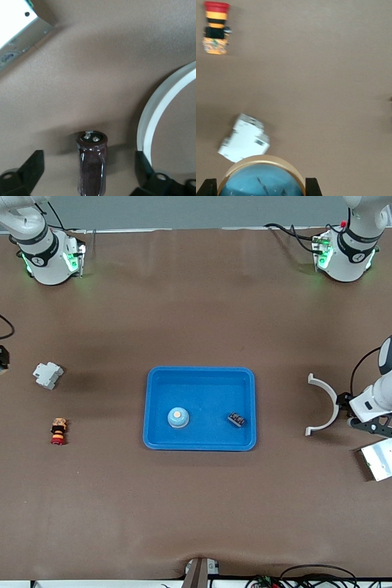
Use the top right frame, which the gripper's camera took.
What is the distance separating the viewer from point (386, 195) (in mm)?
502

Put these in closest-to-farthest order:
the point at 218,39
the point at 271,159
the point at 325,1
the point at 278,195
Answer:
the point at 278,195 < the point at 271,159 < the point at 218,39 < the point at 325,1

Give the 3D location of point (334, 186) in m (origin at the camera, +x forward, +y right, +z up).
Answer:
(0.482, 0.082, -0.180)

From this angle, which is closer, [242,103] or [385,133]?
[242,103]

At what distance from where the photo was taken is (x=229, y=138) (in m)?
0.402

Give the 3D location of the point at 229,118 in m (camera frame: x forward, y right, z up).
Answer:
(0.417, -0.116, -0.038)

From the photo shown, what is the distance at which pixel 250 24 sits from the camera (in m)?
0.380

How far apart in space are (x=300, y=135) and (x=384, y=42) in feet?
0.720

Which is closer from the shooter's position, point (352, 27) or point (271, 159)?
point (271, 159)

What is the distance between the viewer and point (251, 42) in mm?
388

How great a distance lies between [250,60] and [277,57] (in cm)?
4.7

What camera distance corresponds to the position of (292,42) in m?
0.397

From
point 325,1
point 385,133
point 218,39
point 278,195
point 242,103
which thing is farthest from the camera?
point 385,133

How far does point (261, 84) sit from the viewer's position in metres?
0.408

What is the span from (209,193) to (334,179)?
0.384 metres

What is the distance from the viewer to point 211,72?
0.392 meters

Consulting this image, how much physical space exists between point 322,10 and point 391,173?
34.8 cm

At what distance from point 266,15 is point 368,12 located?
0.168 m

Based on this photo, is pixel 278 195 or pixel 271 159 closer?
pixel 278 195

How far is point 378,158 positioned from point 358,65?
0.192 metres

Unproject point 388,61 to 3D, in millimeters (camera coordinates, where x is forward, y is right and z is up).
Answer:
(426, 165, 64)

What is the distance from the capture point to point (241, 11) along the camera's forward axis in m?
0.374

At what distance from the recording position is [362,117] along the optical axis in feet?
1.470
